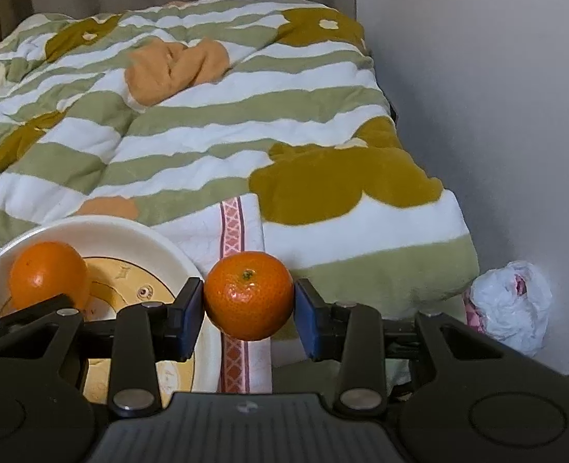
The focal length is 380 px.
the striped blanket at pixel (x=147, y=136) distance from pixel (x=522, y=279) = 68.0 cm.
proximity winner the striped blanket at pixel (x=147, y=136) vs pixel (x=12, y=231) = Pixel (x=12, y=231).
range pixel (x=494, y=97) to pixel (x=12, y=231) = 81.0 cm.
